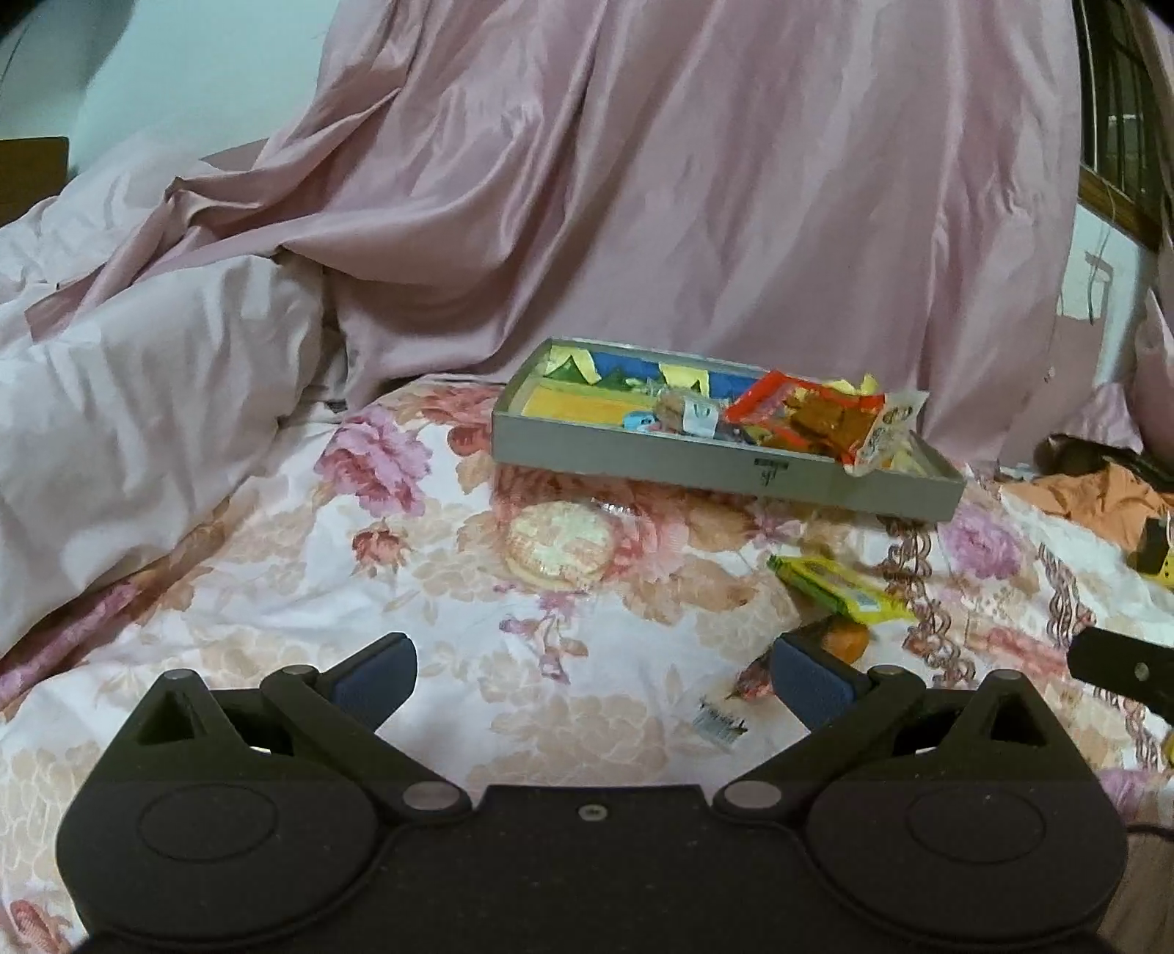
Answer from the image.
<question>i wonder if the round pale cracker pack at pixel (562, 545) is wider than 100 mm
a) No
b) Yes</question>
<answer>a) No</answer>
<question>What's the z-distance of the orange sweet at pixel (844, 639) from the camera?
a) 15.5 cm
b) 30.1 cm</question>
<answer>b) 30.1 cm</answer>
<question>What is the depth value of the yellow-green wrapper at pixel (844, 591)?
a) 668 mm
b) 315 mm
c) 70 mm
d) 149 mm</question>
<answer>b) 315 mm</answer>
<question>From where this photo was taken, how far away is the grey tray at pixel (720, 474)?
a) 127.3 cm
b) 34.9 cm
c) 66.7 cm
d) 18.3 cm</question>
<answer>b) 34.9 cm</answer>
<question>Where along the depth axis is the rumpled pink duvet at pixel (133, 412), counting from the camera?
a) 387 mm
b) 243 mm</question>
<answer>b) 243 mm</answer>
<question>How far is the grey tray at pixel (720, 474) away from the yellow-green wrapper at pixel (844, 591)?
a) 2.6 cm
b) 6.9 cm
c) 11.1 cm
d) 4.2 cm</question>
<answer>c) 11.1 cm</answer>
